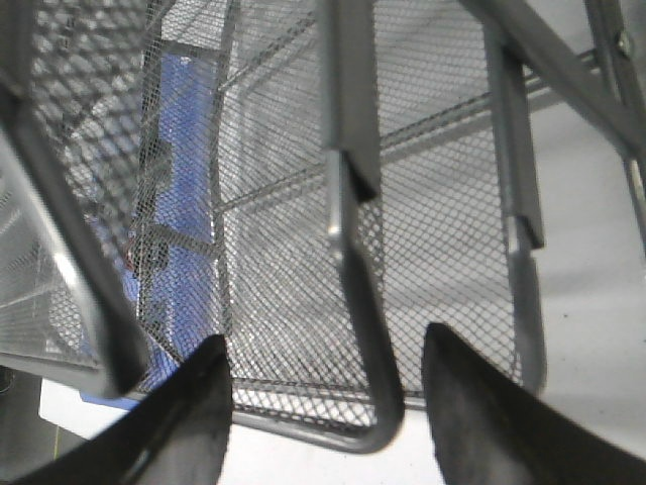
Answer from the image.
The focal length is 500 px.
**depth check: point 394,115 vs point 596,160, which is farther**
Point 394,115.

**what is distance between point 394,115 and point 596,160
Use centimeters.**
Around 9.8 centimetres.

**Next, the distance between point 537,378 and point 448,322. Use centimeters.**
Around 8.4 centimetres.

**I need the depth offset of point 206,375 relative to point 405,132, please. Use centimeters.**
Around -14.9 centimetres.

